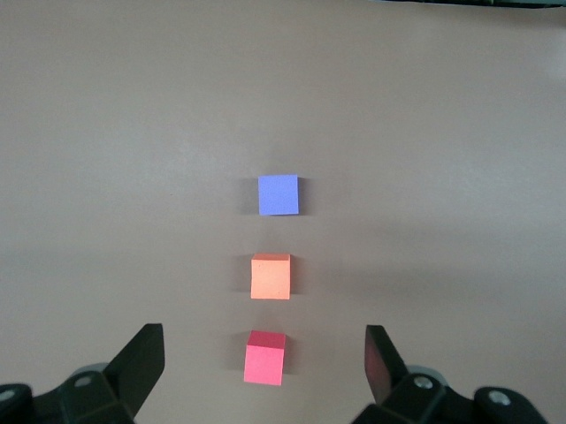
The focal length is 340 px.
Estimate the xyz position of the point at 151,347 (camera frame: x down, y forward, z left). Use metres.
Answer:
(0.054, 0.139, 0.055)

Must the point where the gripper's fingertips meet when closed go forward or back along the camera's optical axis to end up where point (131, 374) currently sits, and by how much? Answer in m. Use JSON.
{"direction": "back", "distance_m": 0.043}

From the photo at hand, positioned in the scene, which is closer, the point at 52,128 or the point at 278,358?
the point at 278,358

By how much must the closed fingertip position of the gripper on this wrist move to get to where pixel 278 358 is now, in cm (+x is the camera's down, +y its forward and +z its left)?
(16.6, 38.2, 0.2)

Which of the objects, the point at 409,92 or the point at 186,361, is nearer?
the point at 409,92

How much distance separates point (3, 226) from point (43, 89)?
0.823 feet

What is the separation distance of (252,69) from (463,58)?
1.158ft

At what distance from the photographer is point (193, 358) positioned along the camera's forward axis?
0.607 meters

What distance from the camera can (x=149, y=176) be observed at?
0.589 meters

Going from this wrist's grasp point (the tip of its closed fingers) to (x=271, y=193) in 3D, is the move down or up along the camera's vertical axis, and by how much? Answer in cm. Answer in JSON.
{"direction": "up", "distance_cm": 9.6}

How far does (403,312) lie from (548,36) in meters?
0.516

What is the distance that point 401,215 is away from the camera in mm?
584

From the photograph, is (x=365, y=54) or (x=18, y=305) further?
(x=18, y=305)

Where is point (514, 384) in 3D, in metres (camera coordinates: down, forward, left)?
(0.296, 0.596, -0.400)

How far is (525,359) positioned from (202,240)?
1.972 ft

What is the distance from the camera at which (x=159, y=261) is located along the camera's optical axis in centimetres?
59.8

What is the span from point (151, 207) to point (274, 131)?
0.249 metres

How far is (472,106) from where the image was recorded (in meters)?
0.570

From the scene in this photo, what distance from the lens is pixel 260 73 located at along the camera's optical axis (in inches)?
22.64

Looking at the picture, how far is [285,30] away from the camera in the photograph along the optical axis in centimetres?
57.0

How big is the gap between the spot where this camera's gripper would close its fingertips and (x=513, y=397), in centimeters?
10.2

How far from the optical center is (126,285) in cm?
60.2

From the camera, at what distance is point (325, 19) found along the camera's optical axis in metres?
0.567

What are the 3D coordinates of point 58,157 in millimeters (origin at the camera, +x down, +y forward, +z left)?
(-101, 591, 395)

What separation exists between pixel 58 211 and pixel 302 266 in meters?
0.437
